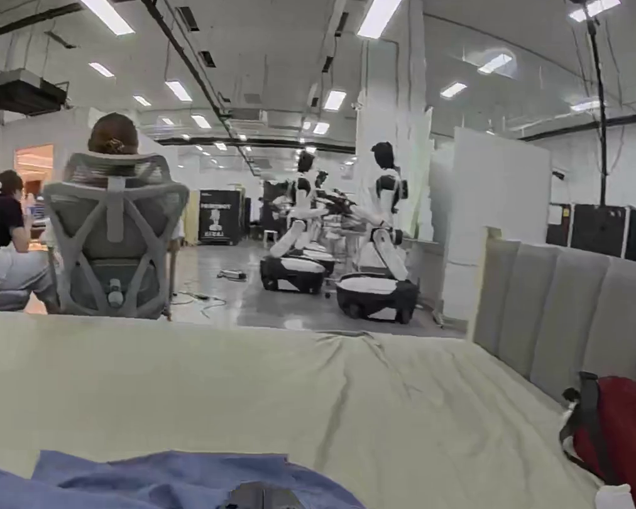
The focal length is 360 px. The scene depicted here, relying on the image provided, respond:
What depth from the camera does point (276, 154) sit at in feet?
25.825

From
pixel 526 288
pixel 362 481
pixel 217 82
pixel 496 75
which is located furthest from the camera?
pixel 217 82

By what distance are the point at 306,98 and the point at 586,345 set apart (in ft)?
27.061

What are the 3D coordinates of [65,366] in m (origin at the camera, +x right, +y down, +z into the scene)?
(-0.544, 0.220, 0.611)

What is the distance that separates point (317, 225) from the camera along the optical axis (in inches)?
155.03

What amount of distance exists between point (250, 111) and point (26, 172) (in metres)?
5.071

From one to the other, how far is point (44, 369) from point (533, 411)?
1055mm

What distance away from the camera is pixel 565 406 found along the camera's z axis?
64.6 centimetres

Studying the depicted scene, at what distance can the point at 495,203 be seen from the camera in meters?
2.987

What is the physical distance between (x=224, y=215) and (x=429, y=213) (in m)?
4.718

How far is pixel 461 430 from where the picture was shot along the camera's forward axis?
55.5 cm

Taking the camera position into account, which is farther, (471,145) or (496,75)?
(496,75)

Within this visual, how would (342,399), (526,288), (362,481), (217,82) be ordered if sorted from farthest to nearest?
(217,82), (526,288), (342,399), (362,481)

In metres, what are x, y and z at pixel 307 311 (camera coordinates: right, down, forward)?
(-0.089, 0.505, 3.136)

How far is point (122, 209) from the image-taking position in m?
1.037

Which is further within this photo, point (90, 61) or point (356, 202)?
point (90, 61)

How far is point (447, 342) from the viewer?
1.064m

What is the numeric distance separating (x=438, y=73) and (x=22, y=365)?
794.3 centimetres

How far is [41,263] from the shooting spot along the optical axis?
5.065 feet

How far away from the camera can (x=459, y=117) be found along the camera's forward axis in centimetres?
733.0

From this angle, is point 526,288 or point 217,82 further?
point 217,82

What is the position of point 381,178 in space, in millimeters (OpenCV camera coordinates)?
(526, -641, 2945)

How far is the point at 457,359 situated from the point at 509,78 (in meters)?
7.996
